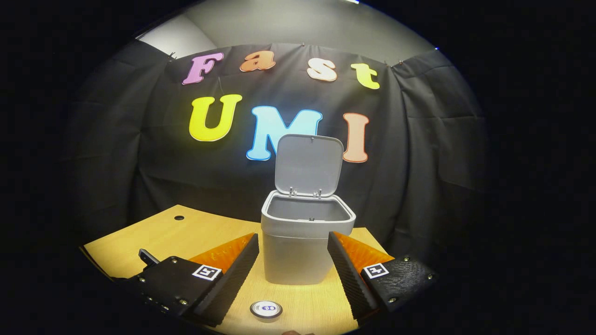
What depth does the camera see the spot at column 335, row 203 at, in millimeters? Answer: 417 millimeters.
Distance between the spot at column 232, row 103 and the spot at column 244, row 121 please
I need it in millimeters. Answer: 138 millimeters.
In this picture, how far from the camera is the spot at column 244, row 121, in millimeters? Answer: 655 millimeters.
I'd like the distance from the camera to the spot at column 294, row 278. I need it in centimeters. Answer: 27.1 centimeters.
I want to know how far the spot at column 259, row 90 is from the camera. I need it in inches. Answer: 25.4 inches.
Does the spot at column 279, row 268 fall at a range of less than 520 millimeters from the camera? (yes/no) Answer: Yes.
